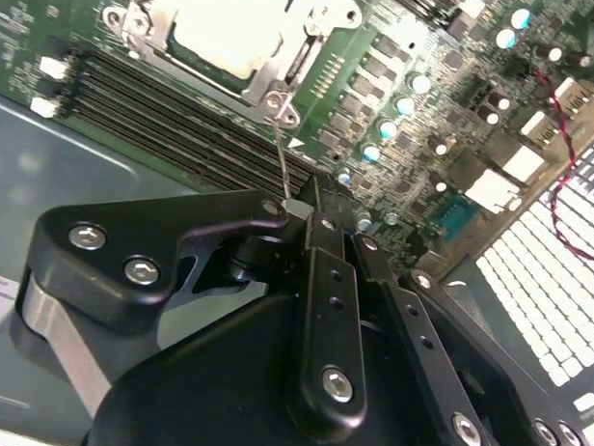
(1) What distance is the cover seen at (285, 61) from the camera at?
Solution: From the lens, the cover seen at (285, 61) is about 7.0 inches away.
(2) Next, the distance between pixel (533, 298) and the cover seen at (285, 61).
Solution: The distance separating pixel (533, 298) and the cover seen at (285, 61) is roughly 6.0 inches.
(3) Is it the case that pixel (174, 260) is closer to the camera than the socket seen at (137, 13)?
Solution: Yes
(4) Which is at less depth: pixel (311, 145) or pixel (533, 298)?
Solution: When pixel (311, 145) and pixel (533, 298) are compared by distance to the camera, the closer is pixel (533, 298).
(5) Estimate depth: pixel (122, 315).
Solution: Pixel (122, 315) lies at roughly 2.6 inches from the camera.
